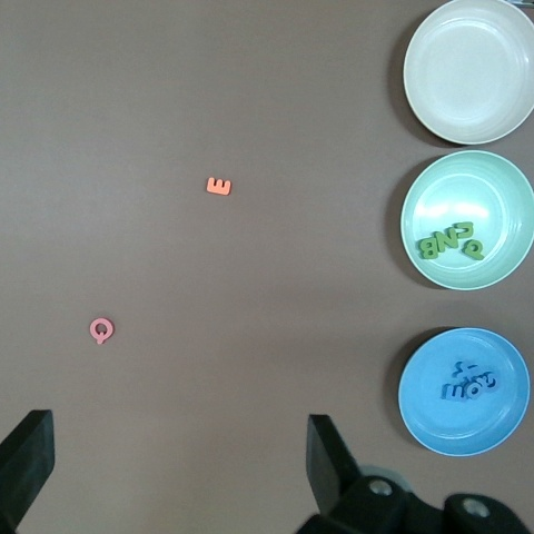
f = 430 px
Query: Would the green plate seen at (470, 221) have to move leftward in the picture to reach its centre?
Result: yes
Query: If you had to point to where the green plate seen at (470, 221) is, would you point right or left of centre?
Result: right
